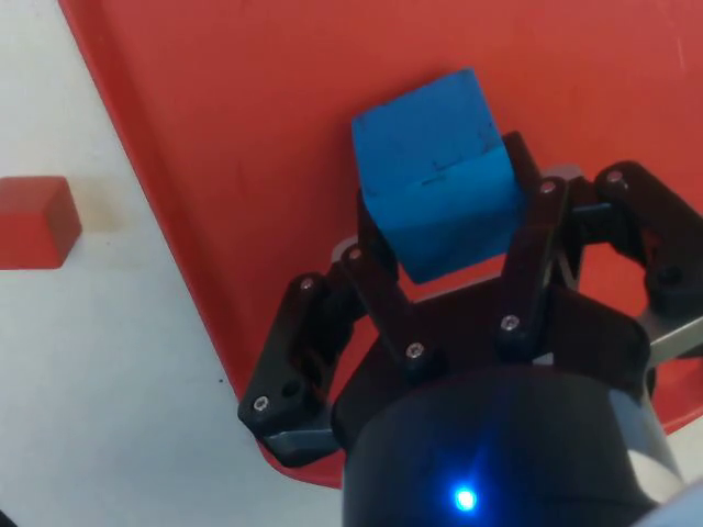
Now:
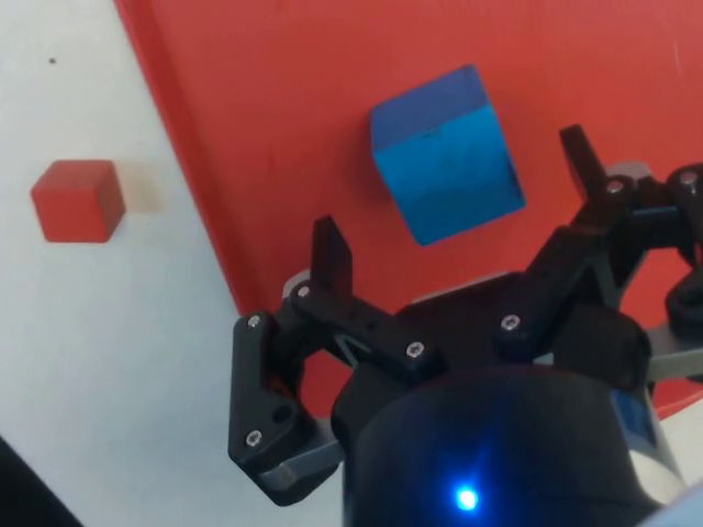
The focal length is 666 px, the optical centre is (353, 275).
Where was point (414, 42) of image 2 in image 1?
[394, 43]
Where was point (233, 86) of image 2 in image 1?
[196, 93]
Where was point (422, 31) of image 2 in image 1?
[403, 31]
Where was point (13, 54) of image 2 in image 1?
out of view
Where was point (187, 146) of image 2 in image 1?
[146, 160]
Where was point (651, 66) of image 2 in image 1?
[652, 66]
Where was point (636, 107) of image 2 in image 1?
[635, 110]
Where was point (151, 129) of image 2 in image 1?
[106, 141]
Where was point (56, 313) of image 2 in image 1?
[11, 341]
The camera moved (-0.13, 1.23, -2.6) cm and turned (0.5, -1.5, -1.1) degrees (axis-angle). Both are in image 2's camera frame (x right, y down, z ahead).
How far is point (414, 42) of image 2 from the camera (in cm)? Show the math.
Same point in image 1: (394, 43)
Lens distortion: small
With the camera's turn undone = (394, 43) rotated by (-0.5, 1.5, 1.1) degrees = (416, 50)
Shift in y = 50 - 42 = 8 px, too small to triangulate
Estimated depth ≈ 28.9 cm
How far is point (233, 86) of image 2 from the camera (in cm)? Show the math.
Same point in image 1: (196, 93)
Lens distortion: small
With the camera's turn undone = (196, 93) rotated by (-0.5, 1.5, 1.1) degrees = (218, 97)
Shift in x = 218 - 233 = -15 px
Pixels from centre = 218 - 353 = -135 px
Depth = (focal length × move right - pixels from centre × move ahead) / shift = (666 × (-0.13) - (-135) × (-2.6)) / (-15) = (-86.58 - 351) / (-15) = -437.58 / (-15) = 29.2 cm
